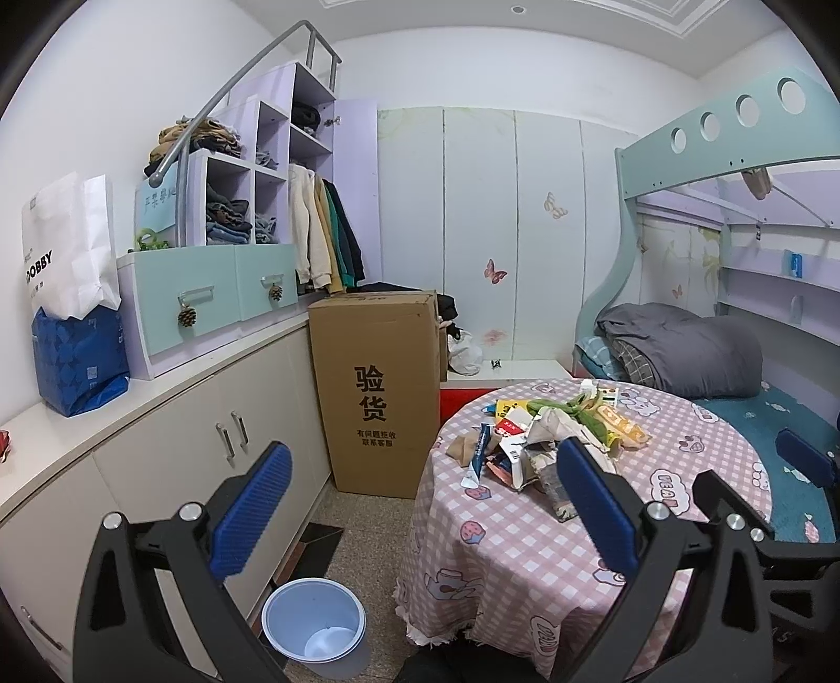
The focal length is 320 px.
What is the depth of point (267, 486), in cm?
8.9
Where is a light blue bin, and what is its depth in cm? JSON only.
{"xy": [313, 620], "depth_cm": 61.9}
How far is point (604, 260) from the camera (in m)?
1.557
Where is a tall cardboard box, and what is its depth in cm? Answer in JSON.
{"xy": [374, 344], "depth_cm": 109.7}
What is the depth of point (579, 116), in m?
1.324
